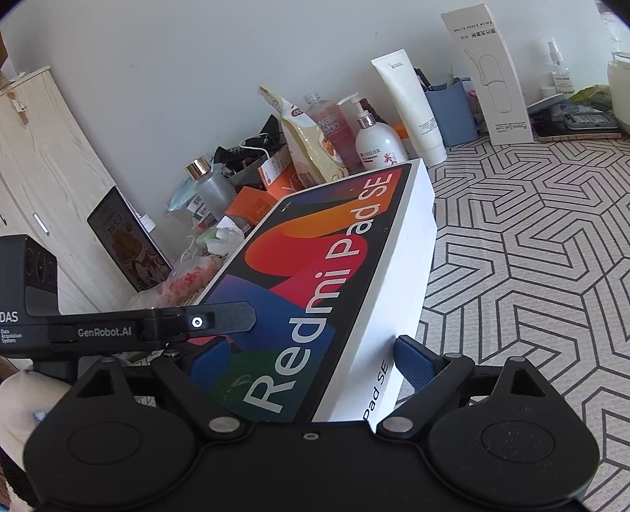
range to point (526, 86) - 33.2 centimeters
depth to point (172, 154) - 76.0 centimeters
point (345, 357) vs point (526, 89) closest - Point (345, 357)
